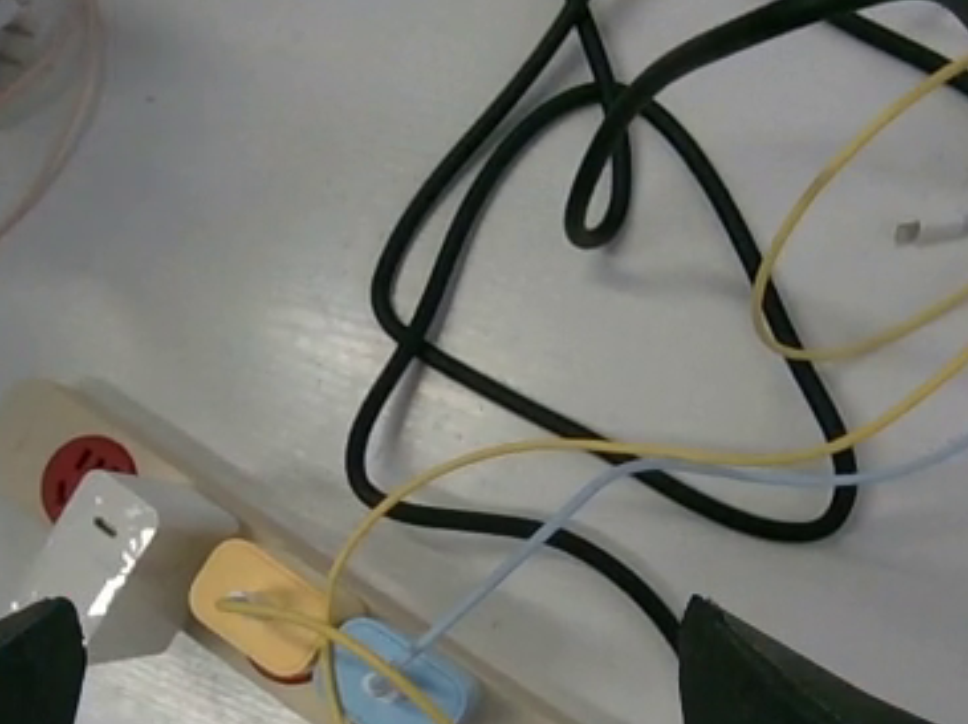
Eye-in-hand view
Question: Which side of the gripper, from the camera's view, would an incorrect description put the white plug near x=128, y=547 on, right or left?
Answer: Right

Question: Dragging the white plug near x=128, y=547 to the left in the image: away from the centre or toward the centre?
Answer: Away from the centre

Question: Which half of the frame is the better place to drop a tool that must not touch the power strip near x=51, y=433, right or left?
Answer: Right

